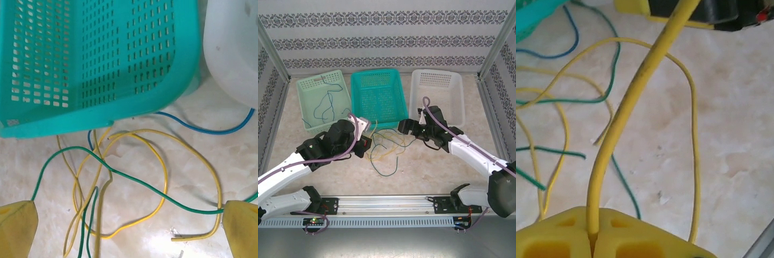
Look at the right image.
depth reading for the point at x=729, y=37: 18.8 inches
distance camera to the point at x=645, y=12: 7.0 inches
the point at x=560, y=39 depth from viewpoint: 14.1 inches
